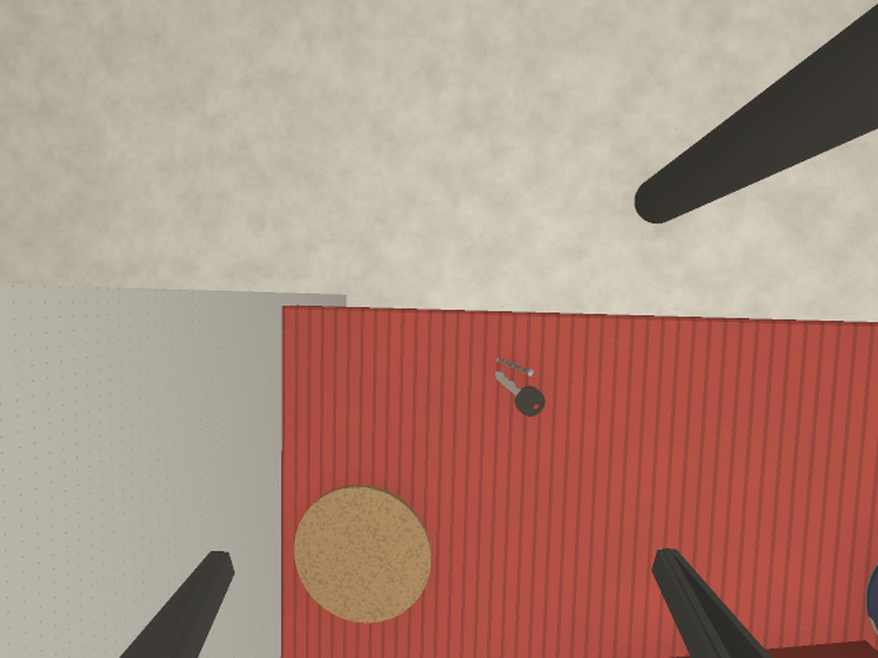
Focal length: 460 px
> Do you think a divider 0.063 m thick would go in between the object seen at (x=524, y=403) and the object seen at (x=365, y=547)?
yes
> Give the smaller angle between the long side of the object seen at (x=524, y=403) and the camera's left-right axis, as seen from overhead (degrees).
40
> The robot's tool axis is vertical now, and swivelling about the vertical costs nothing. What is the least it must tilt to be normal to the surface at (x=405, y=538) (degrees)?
0
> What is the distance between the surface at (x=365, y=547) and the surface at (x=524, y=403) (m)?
0.148
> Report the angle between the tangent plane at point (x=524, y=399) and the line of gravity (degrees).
89
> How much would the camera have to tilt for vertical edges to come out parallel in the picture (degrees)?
83
